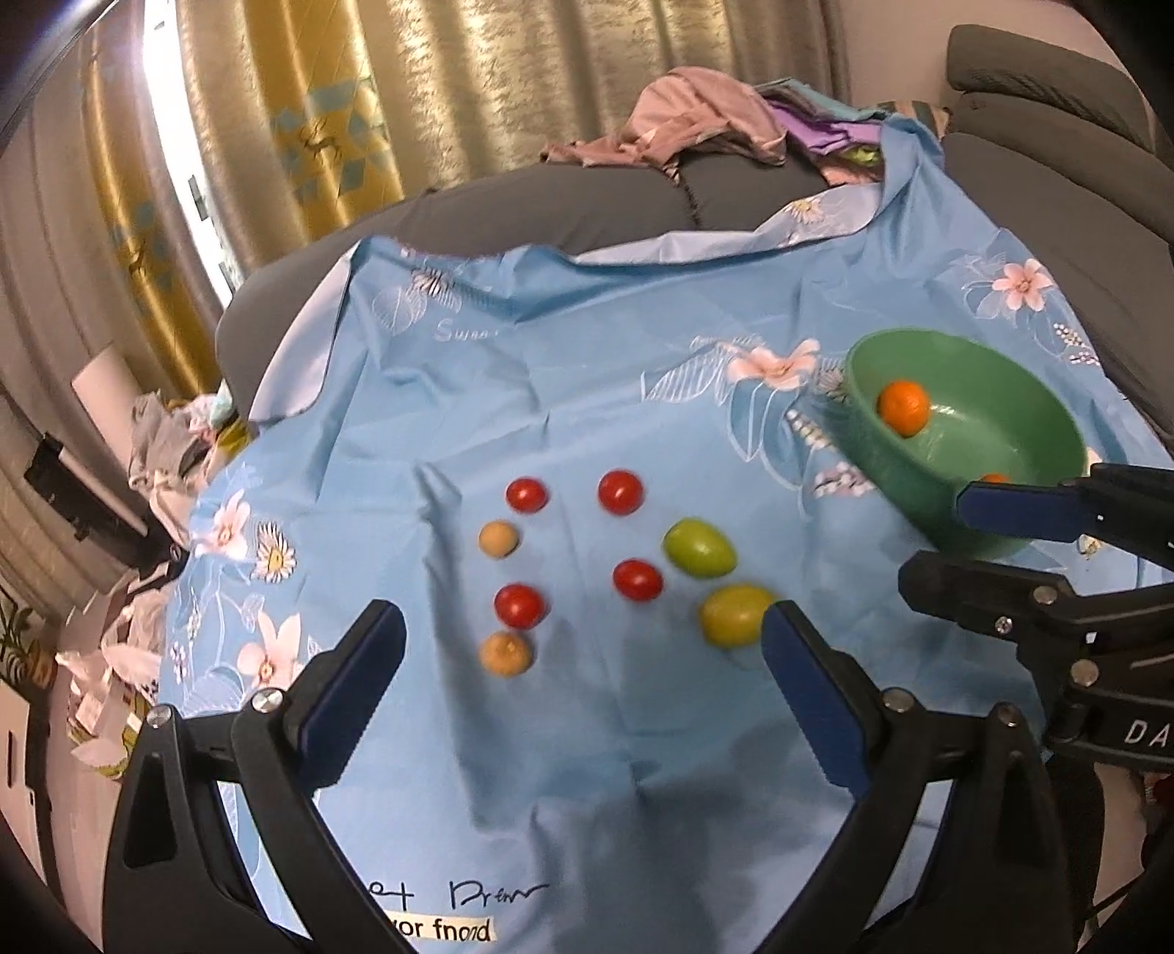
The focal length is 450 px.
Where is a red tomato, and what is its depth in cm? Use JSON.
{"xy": [519, 607], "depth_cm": 25.0}
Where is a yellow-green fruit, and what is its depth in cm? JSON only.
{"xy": [731, 610], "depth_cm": 21.6}
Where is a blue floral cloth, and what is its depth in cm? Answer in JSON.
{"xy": [629, 796], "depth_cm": 15.4}
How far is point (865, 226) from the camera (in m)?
0.527
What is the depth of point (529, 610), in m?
0.251
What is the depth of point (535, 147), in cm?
81.8
